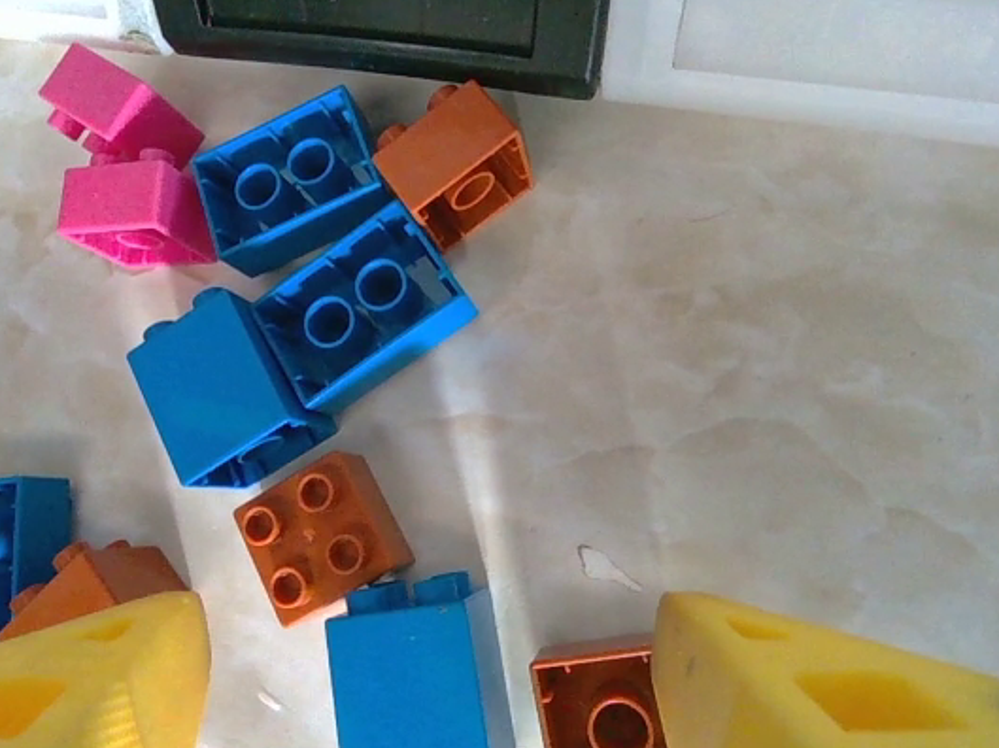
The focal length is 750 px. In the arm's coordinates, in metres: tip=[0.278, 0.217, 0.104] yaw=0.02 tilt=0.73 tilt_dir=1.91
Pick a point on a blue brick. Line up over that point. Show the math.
Blue brick: at (418, 682)
Where the gripper would land: (534, 580)
Error right in the picture ≈ -0.020 m
Error up in the picture ≈ -0.019 m
Picture right, in the arm's axes = (cos(yaw), sin(yaw)) = (cos(0.02), sin(0.02)) = (1.000, 0.020)
Picture up, in the arm's axes = (-sin(yaw), cos(yaw)) = (-0.020, 1.000)
Move = error right × picture right + error up × picture up = -0.020 × (1.000, 0.020) + (-0.019) × (-0.020, 1.000) = (-0.020, -0.019) m
Target = tip + move = (0.278, 0.217) + (-0.020, -0.019) = (0.258, 0.198) m
Distance to move = √((-0.020)² + (-0.019)²) = 0.028 m
Lined up before moving (within 0.02 m)? 0.028 ≥ 0.02, so no
